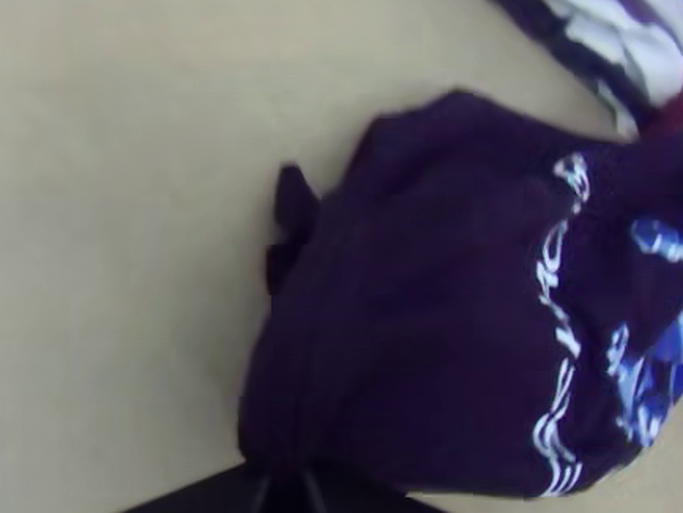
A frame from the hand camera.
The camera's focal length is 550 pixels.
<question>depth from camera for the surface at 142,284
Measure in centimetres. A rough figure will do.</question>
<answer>24</answer>
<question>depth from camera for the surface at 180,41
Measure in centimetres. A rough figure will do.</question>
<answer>30</answer>
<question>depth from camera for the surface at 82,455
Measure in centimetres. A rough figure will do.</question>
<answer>20</answer>
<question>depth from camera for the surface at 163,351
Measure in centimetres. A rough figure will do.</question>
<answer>24</answer>
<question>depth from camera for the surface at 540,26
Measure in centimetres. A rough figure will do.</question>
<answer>47</answer>
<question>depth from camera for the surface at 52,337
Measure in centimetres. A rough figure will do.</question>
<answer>21</answer>
